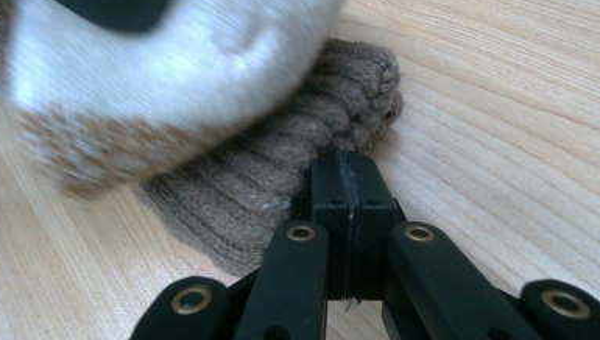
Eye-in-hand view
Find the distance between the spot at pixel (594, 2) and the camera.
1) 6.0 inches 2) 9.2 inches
1
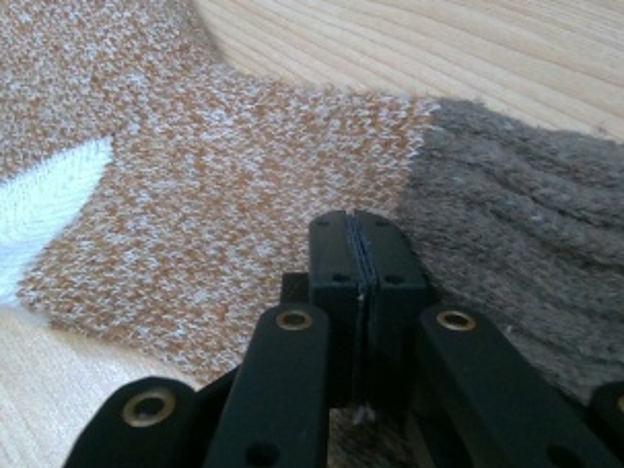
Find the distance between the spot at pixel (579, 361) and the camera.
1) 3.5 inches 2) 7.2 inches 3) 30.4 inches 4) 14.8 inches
1
